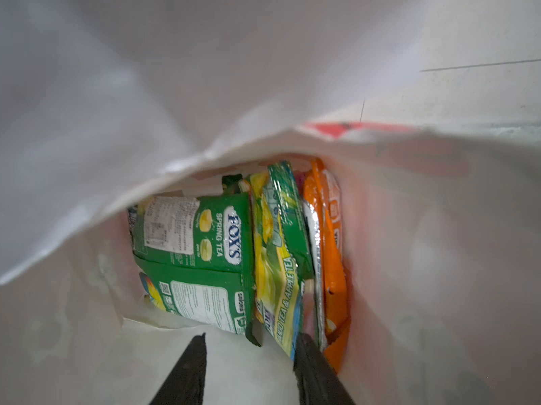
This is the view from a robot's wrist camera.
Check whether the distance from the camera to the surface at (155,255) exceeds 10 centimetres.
Yes.
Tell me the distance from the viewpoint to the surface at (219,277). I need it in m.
It's about 0.186 metres away.
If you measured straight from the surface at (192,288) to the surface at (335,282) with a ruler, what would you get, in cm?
Roughly 12.5 centimetres in a straight line.
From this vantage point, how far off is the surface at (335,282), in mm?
The surface at (335,282) sits about 154 millimetres away.
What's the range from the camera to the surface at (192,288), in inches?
It's about 7.8 inches away.
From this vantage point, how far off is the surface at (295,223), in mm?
Around 146 millimetres.
